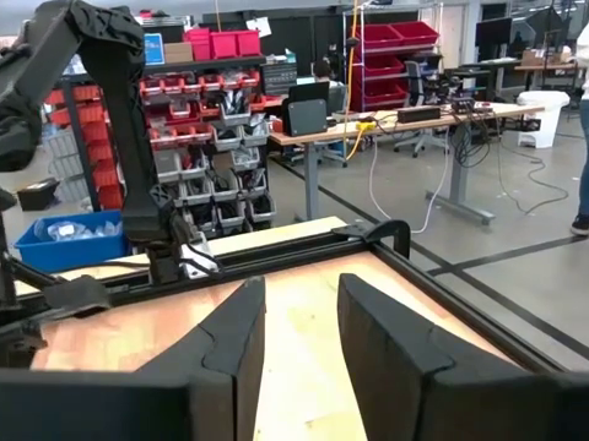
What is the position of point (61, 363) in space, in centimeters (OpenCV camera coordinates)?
(-30.3, 18.6, 48.9)

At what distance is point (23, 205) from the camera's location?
3325 millimetres

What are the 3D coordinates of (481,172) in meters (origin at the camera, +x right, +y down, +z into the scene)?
(1.787, -0.466, 3.990)

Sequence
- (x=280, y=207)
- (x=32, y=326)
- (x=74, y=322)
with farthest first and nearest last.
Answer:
(x=280, y=207) > (x=74, y=322) > (x=32, y=326)

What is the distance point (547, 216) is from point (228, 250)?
2929mm

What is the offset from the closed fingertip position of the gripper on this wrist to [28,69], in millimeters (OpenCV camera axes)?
(-246, -159, 235)

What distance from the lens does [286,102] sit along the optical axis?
226.0 cm

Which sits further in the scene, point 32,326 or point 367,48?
point 367,48

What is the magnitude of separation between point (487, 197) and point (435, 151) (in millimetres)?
1667

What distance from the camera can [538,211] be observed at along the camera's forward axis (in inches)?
120.43

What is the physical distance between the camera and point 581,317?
1899 millimetres

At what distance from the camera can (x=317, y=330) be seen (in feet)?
1.770

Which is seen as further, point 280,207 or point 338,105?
point 280,207

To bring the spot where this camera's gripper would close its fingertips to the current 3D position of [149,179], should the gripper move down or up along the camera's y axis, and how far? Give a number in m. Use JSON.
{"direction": "up", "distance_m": 0.080}

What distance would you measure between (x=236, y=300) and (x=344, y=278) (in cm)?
3.2

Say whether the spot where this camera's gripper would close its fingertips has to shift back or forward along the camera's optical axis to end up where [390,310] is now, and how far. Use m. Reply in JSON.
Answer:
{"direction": "back", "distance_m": 0.025}

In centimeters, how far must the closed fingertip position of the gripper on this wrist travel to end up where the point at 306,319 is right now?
47.0

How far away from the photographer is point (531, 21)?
5563 millimetres

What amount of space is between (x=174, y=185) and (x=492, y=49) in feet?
15.682

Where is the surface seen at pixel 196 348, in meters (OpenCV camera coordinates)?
(-0.016, 0.021, 0.064)

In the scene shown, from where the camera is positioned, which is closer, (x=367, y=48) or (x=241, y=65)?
(x=241, y=65)

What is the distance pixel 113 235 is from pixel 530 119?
3183mm

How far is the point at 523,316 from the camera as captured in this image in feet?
6.304

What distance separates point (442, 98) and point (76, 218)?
2.642 meters

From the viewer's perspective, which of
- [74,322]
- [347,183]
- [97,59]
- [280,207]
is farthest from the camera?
[347,183]

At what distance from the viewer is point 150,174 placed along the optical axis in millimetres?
569

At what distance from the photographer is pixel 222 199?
228.5 cm
